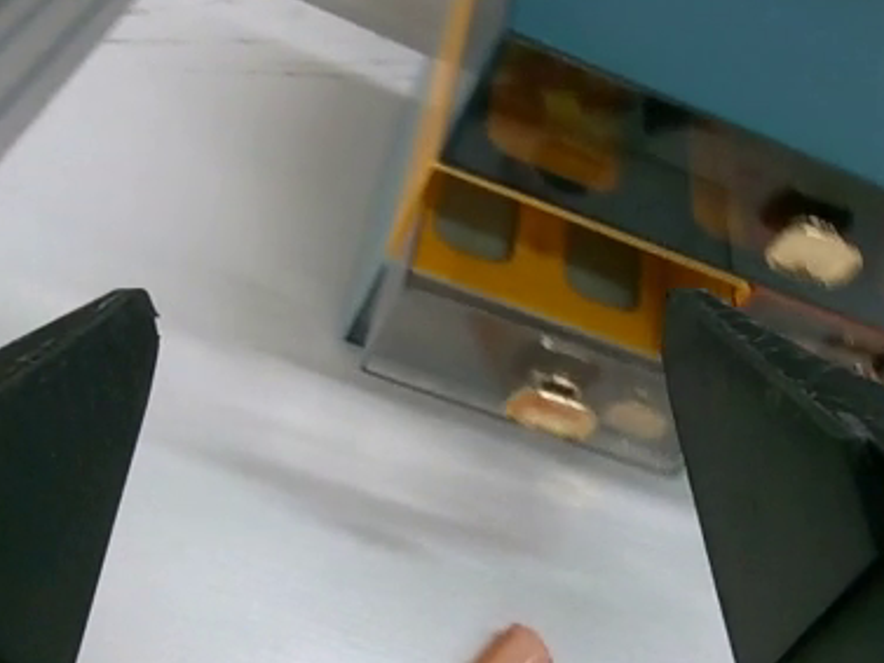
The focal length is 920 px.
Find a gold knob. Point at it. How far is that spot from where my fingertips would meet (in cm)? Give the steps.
Where the fingertips would meet: at (402, 308), depth ≈ 14.9 cm
Gold knob: at (810, 251), depth ≈ 39.1 cm
Forward = object depth - fingertip depth = 39.1 - 14.9 = 24.2 cm
Right of the fingertips ≈ 16.5 cm
Down from the fingertips ≈ 0.3 cm
Total distance = √(forward² + right² + down²) = √(24.2² + 16.5² + 0.3²) = 29.3 cm
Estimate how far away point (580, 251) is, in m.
0.502
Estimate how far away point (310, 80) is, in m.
0.646
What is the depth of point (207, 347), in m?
0.482
